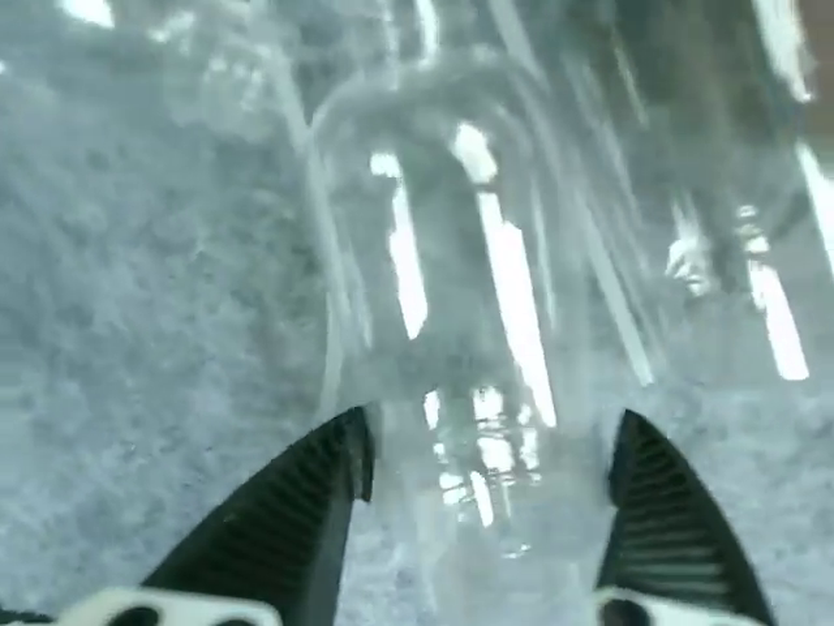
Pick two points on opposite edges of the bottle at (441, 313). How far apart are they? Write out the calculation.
Real span: about 5.2 cm
Opposite edges: (336, 319), (585, 307)
Span in pixels = sqrt((585 - 336)^2 + (319 - 307)^2) = 249 px
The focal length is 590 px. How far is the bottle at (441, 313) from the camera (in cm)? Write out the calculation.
Distance from the camera = focal length * real span / span in pixels = 590 * 5.2 / 249 = 12.3 cm
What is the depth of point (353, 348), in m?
0.124
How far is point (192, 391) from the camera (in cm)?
12.7
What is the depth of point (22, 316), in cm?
12.0
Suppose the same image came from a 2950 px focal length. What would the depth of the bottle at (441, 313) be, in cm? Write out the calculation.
Distance from the camera = focal length * real span / span in pixels = 2950 * 5.2 / 249 = 61.6 cm
